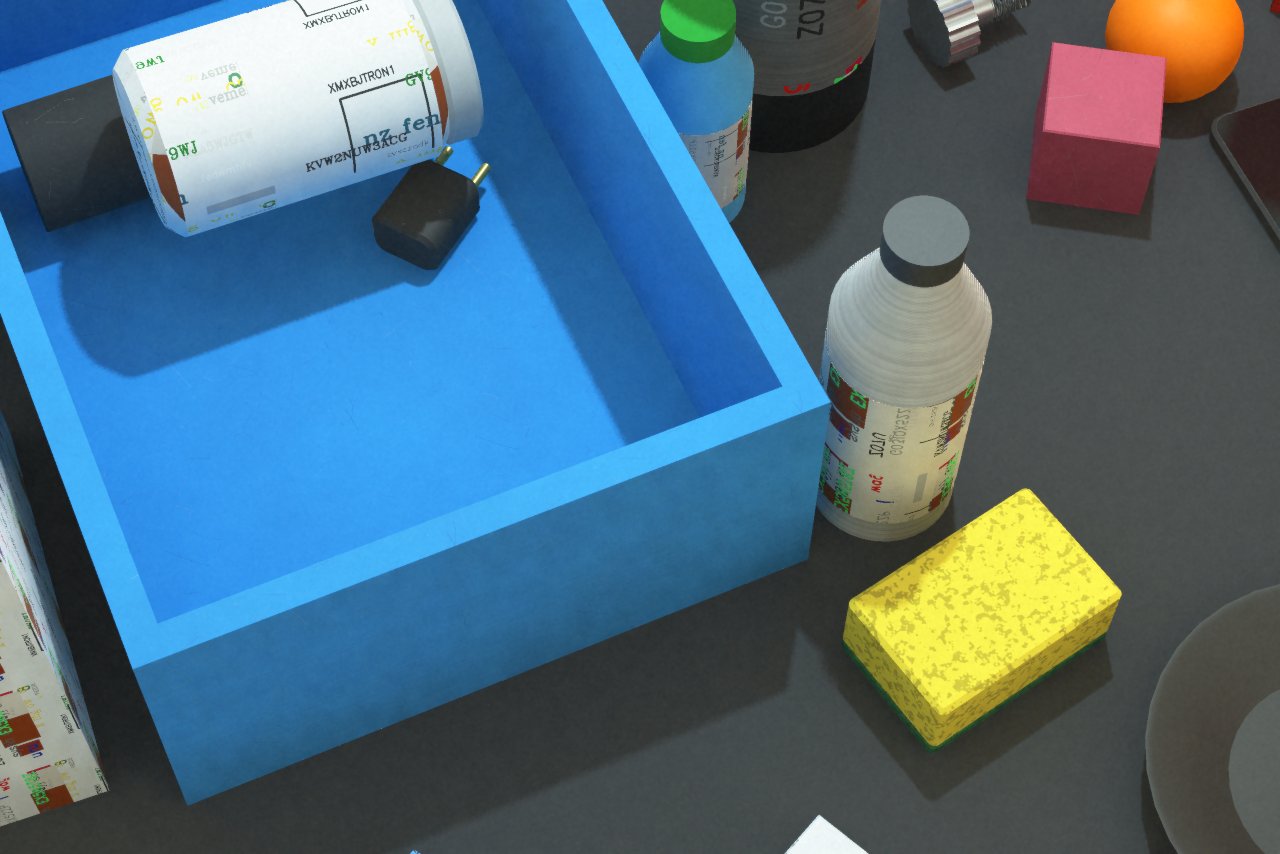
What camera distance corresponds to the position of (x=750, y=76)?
0.986 m

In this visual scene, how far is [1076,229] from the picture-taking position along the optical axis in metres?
1.052

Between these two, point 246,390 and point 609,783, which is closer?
point 609,783

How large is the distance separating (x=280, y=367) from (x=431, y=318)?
0.218 feet

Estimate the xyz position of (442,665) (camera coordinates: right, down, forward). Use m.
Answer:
(-0.074, 0.089, 0.907)

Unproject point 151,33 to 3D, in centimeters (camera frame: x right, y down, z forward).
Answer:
(-22.2, -17.9, 110.1)

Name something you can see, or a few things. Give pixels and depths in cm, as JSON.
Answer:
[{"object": "cylinder", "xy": [76, 153], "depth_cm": 100.5}, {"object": "bottle", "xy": [901, 374], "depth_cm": 86.8}]

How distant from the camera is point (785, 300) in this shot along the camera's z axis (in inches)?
40.63

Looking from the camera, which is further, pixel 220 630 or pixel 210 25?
pixel 210 25

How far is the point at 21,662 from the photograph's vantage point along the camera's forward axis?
31.94 inches

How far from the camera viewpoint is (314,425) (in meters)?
0.995

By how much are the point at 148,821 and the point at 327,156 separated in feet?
0.880

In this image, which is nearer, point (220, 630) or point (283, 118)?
point (220, 630)

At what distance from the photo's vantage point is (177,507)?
0.975 m

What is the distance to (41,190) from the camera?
3.295 feet

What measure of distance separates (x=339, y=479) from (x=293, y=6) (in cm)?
19.1

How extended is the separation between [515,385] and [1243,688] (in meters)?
0.316

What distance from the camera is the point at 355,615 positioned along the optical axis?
33.26 inches
